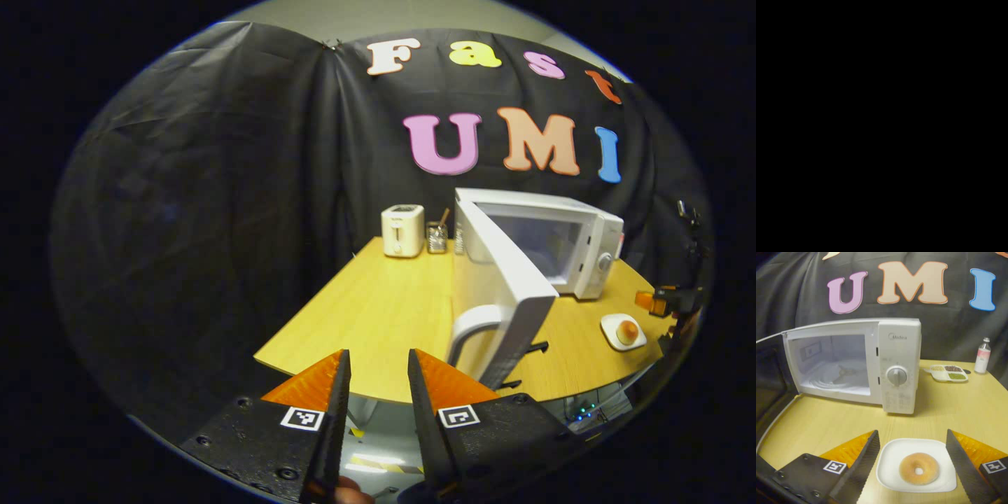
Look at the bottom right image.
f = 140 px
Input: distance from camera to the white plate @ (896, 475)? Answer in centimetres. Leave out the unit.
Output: 18.7
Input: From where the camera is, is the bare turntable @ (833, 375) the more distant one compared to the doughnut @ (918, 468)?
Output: yes
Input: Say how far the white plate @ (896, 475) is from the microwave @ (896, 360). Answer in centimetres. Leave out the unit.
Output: 25.6
